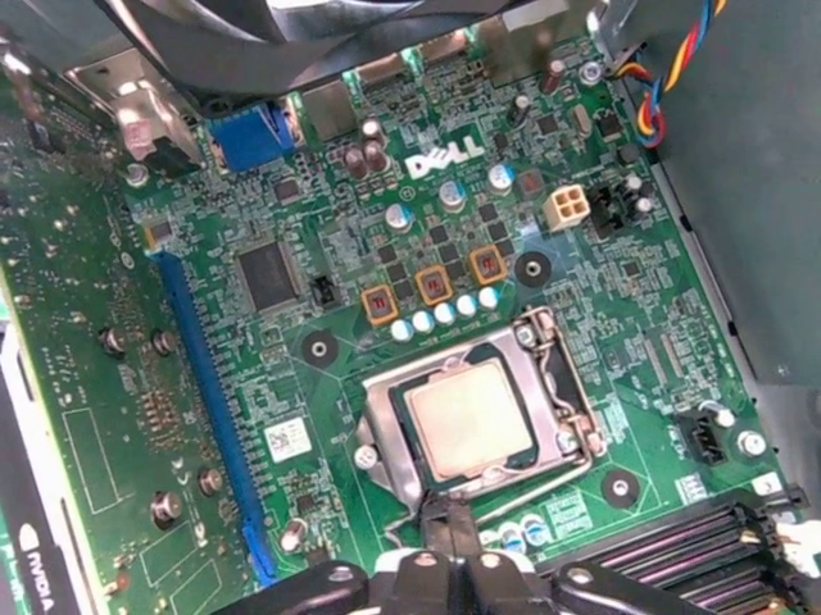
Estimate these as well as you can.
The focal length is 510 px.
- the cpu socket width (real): 6.0 cm.
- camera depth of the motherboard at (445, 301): 16.6 cm.
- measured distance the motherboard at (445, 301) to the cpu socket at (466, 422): 3.9 cm.
